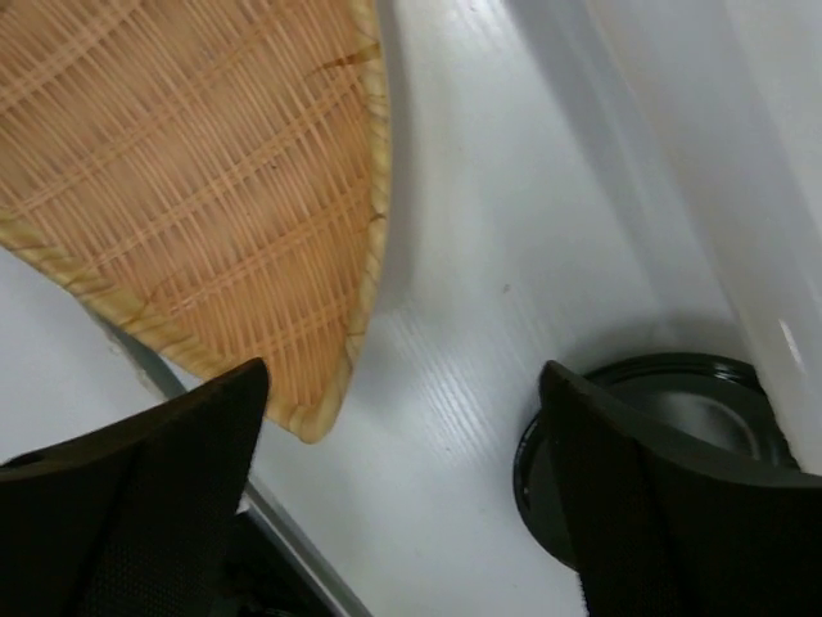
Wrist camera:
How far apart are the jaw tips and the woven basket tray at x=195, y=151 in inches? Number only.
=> 6.2
